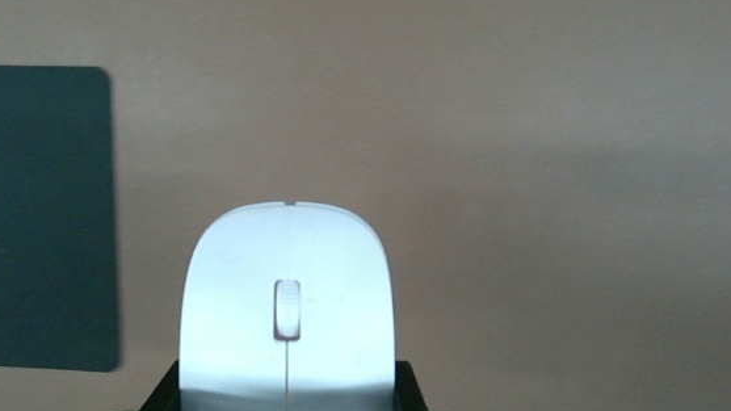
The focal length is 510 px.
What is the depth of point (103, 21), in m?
0.323
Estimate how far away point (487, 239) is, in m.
0.332
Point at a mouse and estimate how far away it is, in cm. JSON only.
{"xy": [289, 336], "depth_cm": 12.9}
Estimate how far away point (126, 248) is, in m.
0.344
